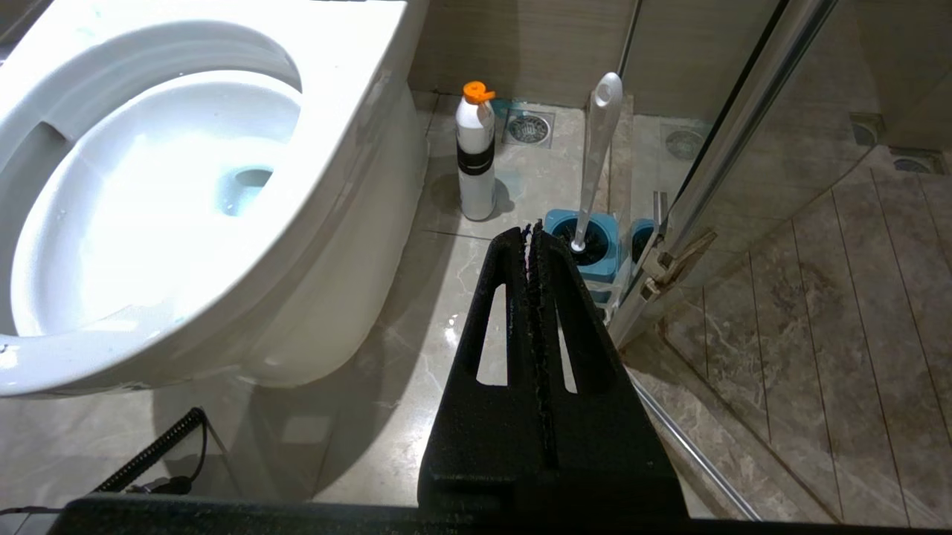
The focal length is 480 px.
Is the cleaner bottle seen at x=474, y=112's width under 3cm?
a) No b) Yes
=> a) No
The cleaner bottle seen at x=474, y=112 is how far from the camera?
a) 68.1cm b) 35.6cm
=> a) 68.1cm
